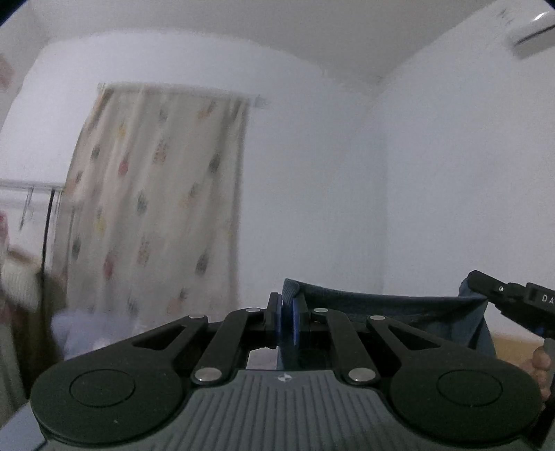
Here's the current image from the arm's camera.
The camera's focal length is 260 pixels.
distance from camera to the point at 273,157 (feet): 5
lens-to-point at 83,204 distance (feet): 4
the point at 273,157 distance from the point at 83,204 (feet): 4
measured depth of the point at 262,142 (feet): 5
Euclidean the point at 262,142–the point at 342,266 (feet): 3
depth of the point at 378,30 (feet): 4
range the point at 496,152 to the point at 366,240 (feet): 3
